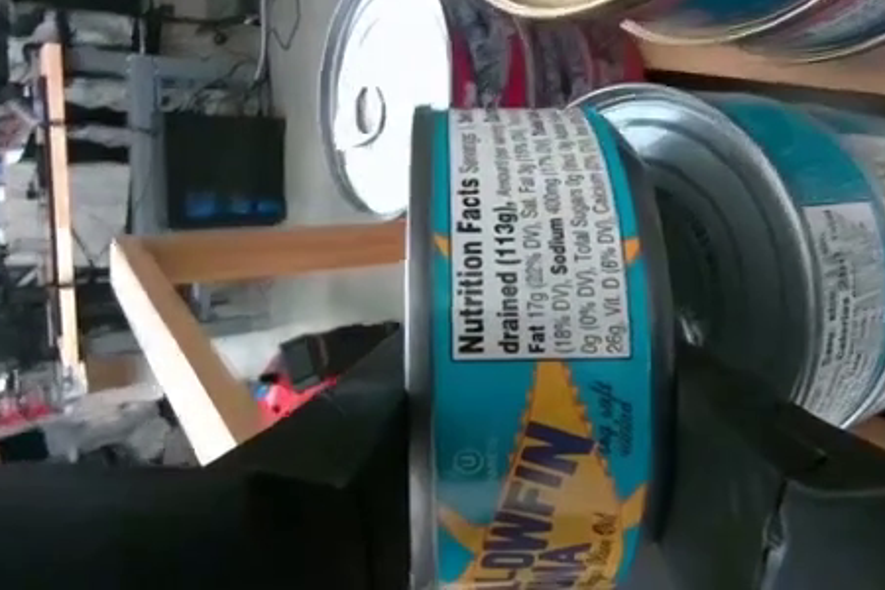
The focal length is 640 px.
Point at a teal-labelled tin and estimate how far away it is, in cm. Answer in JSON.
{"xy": [848, 227], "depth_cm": 11.5}
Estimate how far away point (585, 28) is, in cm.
22.3
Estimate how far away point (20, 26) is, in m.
2.499
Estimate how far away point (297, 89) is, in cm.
250.9
